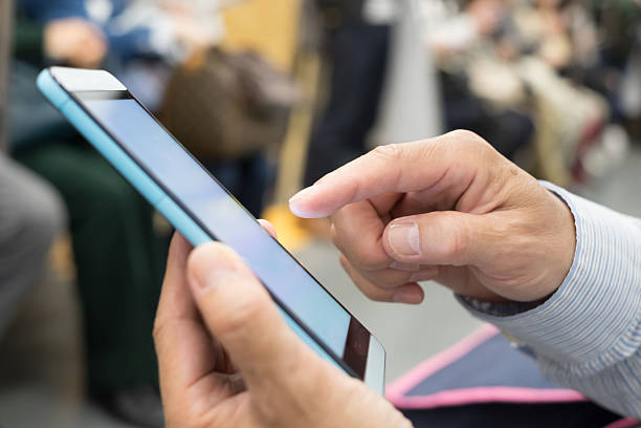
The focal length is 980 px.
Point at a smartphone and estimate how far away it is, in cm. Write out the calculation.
Position in the image: (207, 212)
Endpoints: (50, 67), (383, 376)
Apparent span = sqrt((383 - 50)^2 + (376 - 67)^2) = 454 px
Actual span: about 14.5 cm
Distance = focal length * actual span / apparent span = 980 * 14.5 / 454 = 31.3 cm
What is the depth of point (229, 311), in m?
0.271
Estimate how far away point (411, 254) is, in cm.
36.2
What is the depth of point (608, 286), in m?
0.369
